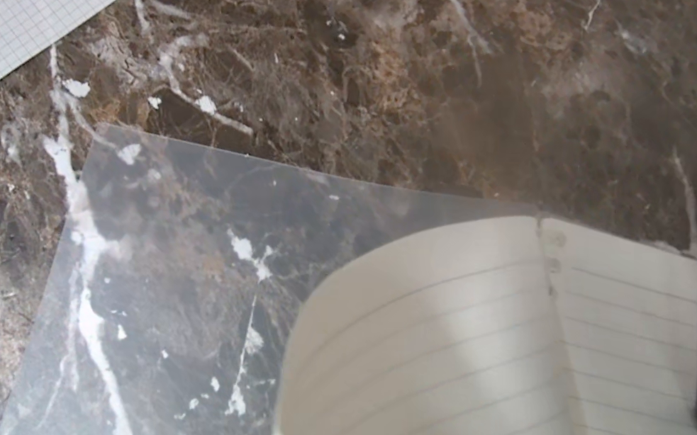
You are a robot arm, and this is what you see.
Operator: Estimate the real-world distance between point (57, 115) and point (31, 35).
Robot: 41 mm.
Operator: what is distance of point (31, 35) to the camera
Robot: 200 mm.
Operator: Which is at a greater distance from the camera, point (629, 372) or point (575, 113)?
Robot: Point (575, 113).
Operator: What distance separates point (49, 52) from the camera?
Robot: 200 mm.
